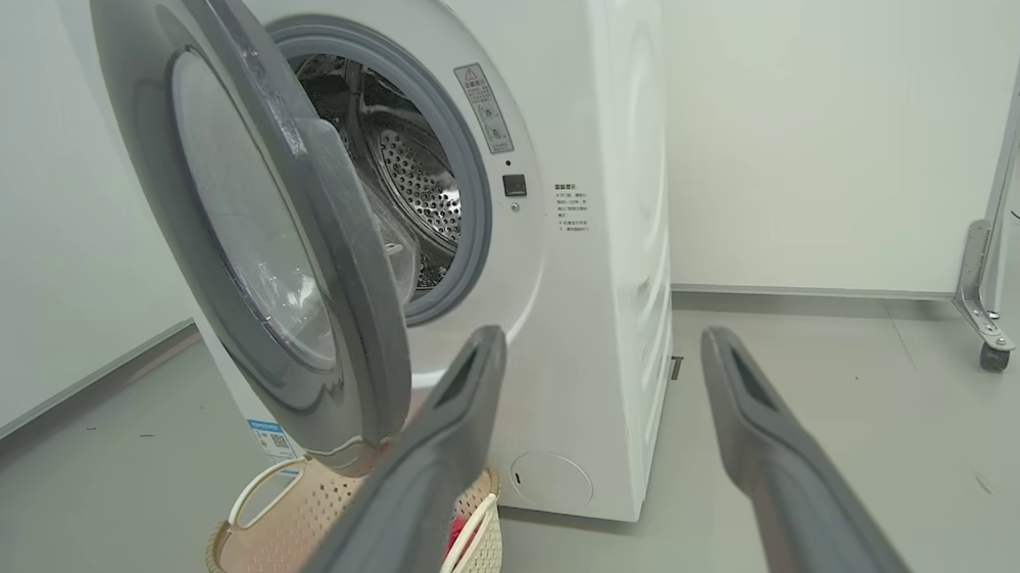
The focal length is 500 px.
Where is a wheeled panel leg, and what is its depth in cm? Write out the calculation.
Pixel: (994, 355)
Edge pixels: (967, 236), (992, 371)
Span in pixels = √((992 − 967)² + (371 − 236)²) = 137 px
Physical span ≈ 24.9 cm
Depth = focal length × physical span ÷ span in pixels = 500 × 24.9 ÷ 137 = 90.9 cm
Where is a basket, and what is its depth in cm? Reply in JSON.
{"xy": [259, 550], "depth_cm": 57.2}
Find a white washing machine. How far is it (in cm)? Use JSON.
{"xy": [464, 42], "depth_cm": 42.7}
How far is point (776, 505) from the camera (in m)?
0.075
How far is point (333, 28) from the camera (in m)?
0.433
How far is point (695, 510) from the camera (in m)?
0.688
